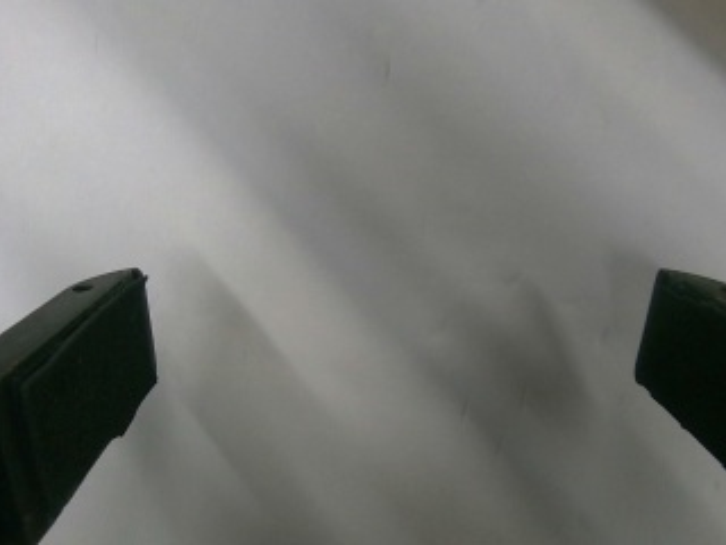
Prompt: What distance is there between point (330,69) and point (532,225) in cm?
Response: 6

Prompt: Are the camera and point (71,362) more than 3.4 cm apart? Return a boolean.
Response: True

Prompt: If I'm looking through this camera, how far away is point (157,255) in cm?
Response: 11

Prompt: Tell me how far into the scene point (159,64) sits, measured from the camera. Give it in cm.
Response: 12

